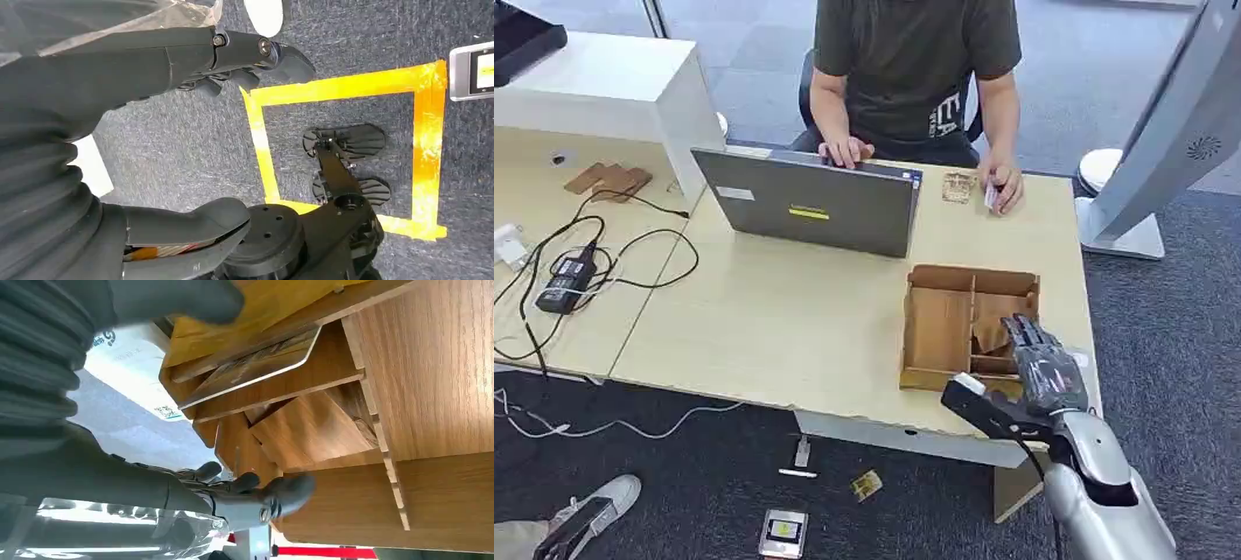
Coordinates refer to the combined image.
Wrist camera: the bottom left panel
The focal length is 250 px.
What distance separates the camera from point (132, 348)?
0.181 meters

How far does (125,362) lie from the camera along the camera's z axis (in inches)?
7.64

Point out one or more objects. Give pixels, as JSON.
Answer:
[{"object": "box", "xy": [314, 429]}]
